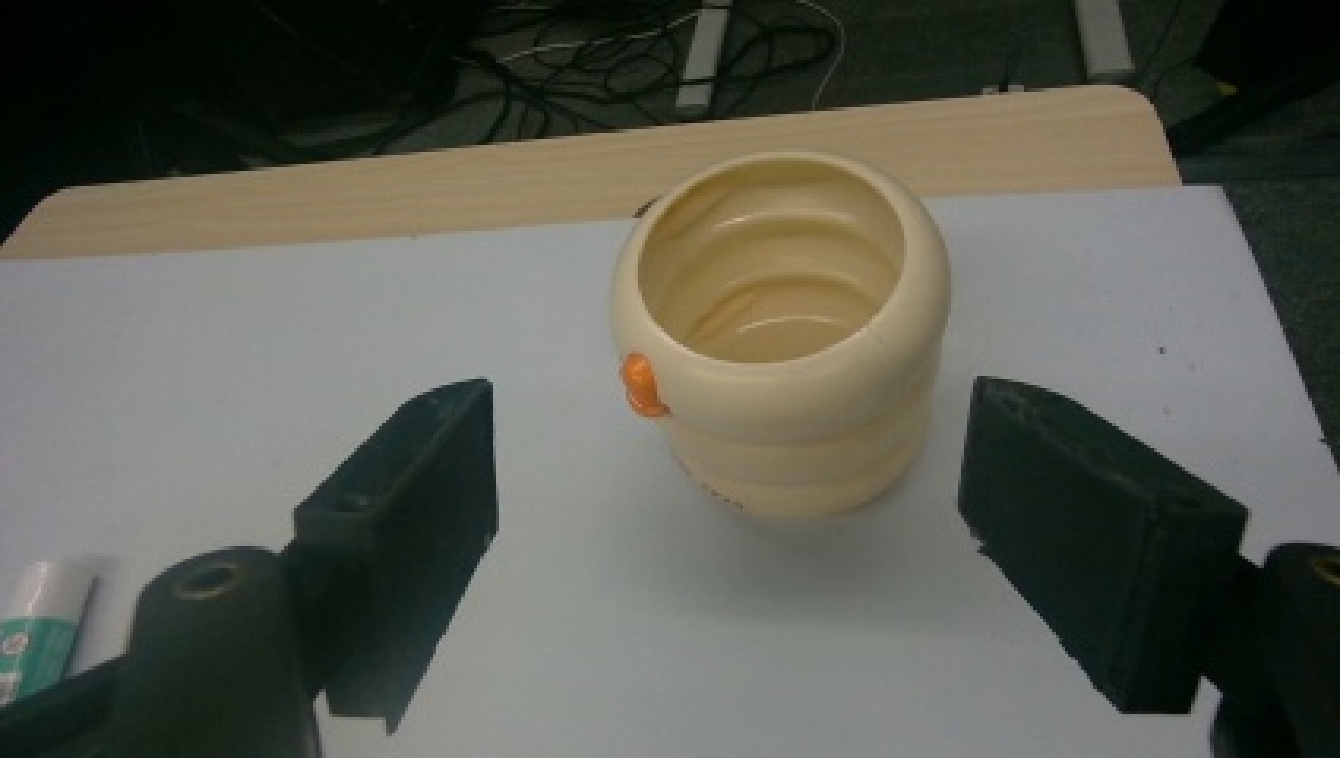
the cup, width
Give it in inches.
approx. 3.5 in
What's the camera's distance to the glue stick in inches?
approx. 11.5 in
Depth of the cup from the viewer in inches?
approx. 10.5 in
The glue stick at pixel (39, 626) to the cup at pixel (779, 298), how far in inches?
approx. 13.4 in
